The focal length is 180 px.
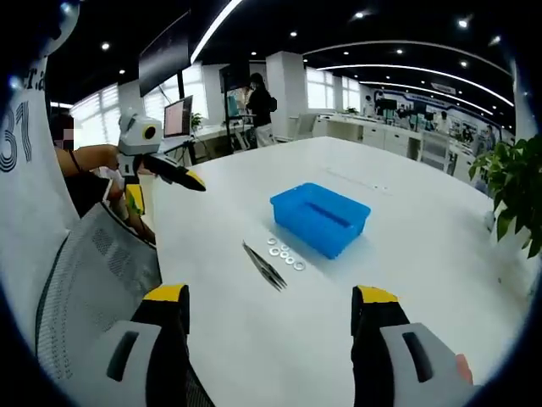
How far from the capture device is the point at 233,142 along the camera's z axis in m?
2.344

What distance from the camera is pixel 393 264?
246mm

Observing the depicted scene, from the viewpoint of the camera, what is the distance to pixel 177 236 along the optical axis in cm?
34.9

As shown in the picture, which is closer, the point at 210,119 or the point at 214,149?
the point at 214,149

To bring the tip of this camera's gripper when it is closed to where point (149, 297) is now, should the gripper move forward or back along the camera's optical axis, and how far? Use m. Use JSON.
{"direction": "back", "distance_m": 0.045}

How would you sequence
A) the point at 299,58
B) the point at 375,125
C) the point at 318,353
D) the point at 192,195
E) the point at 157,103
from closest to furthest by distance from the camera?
the point at 318,353 → the point at 192,195 → the point at 375,125 → the point at 157,103 → the point at 299,58

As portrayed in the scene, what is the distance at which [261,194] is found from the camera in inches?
19.36

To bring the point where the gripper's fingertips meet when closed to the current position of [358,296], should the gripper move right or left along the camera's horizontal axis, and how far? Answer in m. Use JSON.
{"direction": "right", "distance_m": 0.051}

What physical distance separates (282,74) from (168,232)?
422.5 cm

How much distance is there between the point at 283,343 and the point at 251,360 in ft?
0.142

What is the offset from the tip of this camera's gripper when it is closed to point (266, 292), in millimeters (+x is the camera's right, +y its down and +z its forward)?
(-14, 60, 109)

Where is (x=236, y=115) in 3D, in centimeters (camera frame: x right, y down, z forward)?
(-41.2, -103.8, 181.1)

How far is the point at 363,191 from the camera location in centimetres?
47.4

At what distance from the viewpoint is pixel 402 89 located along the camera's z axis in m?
3.837

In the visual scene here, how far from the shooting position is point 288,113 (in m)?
3.722

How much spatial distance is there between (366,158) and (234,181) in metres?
0.618

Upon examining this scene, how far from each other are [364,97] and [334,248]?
6846 millimetres

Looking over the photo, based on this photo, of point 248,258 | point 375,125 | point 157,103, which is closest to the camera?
point 248,258

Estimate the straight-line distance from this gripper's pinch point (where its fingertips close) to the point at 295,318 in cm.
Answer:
11.0

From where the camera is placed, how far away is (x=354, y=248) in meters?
0.294

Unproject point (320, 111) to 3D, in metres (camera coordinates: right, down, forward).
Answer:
(1.422, -2.876, 4.687)

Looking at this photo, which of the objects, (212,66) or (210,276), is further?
(212,66)

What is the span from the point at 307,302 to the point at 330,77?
6.167 meters

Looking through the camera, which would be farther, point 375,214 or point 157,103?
point 157,103

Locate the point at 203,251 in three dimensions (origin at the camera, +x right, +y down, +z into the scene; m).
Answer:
(-0.130, 0.082, 0.311)

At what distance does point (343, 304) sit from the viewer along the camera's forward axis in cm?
20.5

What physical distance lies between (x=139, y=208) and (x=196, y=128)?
124.61 inches
